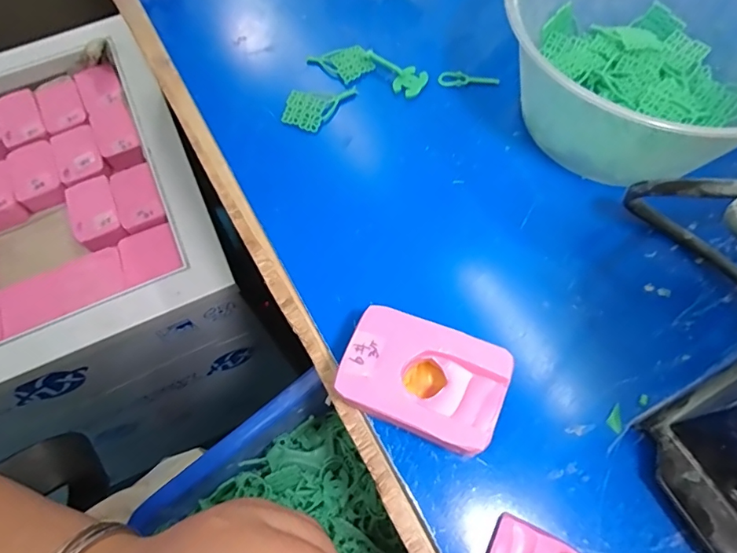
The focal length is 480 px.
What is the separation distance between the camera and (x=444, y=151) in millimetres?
298

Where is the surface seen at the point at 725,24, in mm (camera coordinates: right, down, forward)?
(217, -153, 291)

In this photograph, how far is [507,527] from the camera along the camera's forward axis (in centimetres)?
20.8

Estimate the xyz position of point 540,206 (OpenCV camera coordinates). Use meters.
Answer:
(0.101, -0.041, 0.281)

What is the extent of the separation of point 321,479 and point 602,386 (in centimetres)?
19.9

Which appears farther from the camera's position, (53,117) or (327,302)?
(53,117)

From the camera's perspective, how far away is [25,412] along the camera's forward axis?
47.2cm

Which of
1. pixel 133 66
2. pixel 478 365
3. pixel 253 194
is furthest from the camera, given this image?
pixel 133 66

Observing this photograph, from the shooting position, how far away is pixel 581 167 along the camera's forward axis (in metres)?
0.28

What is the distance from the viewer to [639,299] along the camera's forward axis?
25.5 cm

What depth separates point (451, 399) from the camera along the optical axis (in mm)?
208

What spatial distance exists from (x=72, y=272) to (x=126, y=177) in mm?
114

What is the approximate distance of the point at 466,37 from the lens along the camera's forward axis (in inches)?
13.32

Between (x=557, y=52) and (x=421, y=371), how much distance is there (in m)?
0.23

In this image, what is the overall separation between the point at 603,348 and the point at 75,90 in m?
0.61

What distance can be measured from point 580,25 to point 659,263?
0.552 feet

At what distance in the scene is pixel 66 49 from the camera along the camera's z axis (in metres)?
0.57

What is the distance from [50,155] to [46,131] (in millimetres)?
34

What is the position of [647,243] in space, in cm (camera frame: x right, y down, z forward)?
(15.5, -1.9, 26.7)

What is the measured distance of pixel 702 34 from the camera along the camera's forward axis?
0.30 m

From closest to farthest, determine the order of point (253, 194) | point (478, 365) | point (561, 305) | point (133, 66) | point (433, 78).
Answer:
point (478, 365)
point (561, 305)
point (253, 194)
point (433, 78)
point (133, 66)

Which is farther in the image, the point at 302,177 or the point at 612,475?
the point at 302,177
